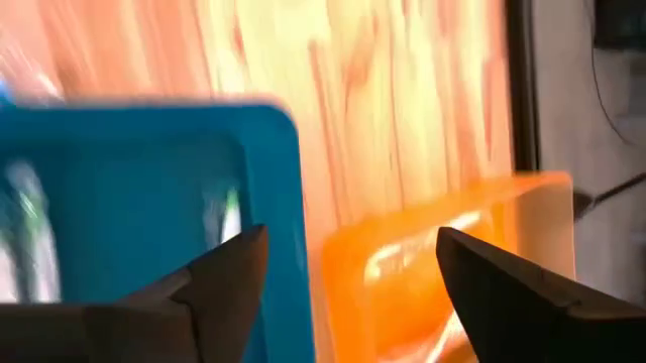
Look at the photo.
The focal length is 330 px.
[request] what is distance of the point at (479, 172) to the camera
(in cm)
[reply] 35.2 cm.
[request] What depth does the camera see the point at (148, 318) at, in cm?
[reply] 4.6 cm.
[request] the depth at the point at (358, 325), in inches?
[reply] 10.2 in.
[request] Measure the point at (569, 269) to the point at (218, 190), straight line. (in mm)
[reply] 357 mm.
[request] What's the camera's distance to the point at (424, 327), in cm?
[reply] 31.0 cm.
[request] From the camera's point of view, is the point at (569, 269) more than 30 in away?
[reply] No.
